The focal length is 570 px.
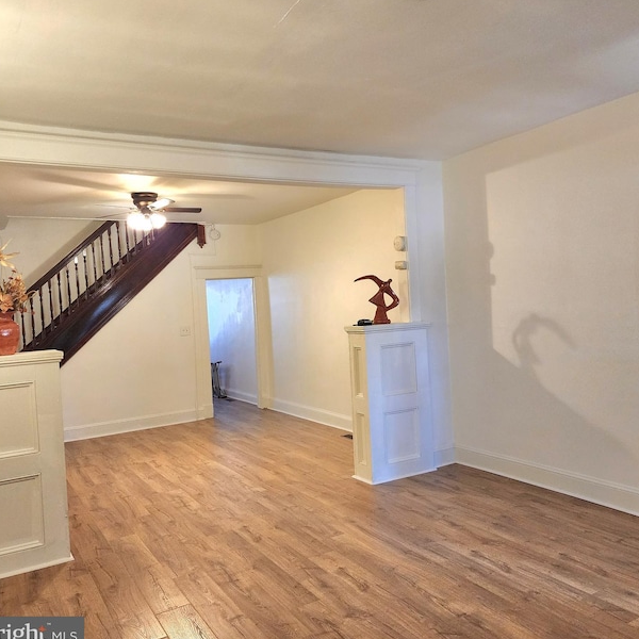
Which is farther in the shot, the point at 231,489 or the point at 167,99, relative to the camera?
the point at 231,489

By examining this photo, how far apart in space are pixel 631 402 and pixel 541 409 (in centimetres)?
71

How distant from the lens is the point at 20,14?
2.08 metres

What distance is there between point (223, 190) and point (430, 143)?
6.75ft

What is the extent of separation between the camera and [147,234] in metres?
7.31

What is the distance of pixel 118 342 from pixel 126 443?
4.24 feet

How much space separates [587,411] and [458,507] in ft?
3.63

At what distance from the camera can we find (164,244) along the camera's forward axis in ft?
24.0

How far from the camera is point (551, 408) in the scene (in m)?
4.19

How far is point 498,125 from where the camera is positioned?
3973 mm

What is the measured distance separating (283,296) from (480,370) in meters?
3.51

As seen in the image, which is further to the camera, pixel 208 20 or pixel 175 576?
pixel 175 576

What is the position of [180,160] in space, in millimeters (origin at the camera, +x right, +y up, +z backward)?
(-944, 1081, -3843)

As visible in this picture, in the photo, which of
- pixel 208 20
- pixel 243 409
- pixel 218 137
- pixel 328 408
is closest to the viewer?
pixel 208 20

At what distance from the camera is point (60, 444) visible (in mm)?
3458

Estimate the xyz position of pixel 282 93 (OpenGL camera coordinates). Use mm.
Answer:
(-198, 1220, -3051)

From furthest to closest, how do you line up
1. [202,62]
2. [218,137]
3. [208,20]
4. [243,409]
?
[243,409], [218,137], [202,62], [208,20]

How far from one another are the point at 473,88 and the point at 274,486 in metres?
3.29

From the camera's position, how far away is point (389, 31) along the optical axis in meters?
2.39

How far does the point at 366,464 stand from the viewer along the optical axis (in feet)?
15.3

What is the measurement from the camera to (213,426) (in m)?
7.12

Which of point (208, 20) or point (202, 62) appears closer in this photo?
point (208, 20)

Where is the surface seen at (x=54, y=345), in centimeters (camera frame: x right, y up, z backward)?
(-310, -31, -663)
